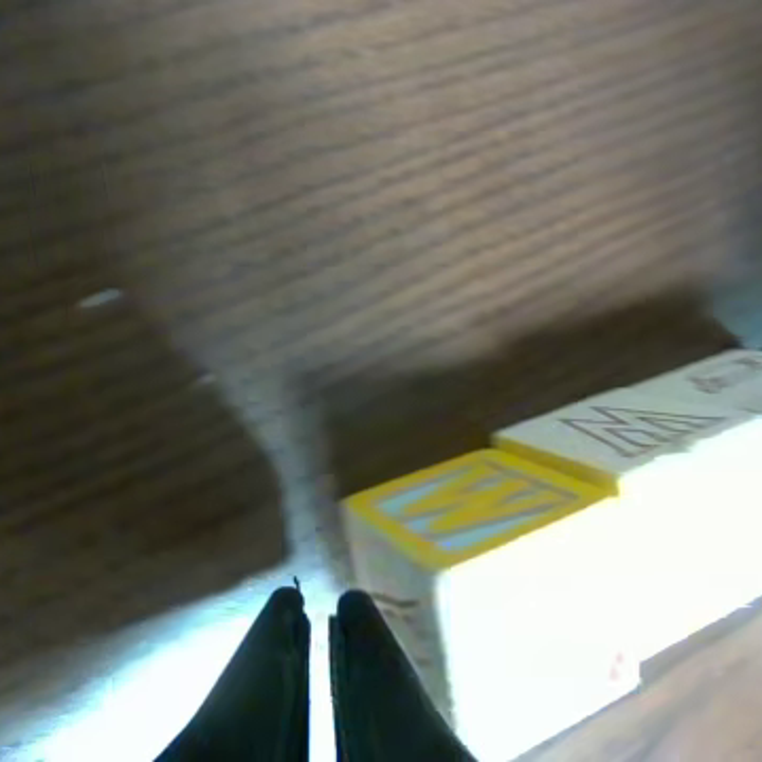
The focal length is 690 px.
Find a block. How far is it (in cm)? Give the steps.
Location: (481, 532)
Edge pixels: (443, 463), (585, 714)
Size in pixels = sqrt((585 - 443)**2 + (714 - 463)**2) = 288 px
Actual size ~ 4.0 cm
Depth = focal length * actual size / size in pixels = 690 * 4.0 / 288 = 9.6 cm
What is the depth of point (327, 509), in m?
0.108
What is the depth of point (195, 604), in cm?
10.2
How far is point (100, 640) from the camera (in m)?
0.097
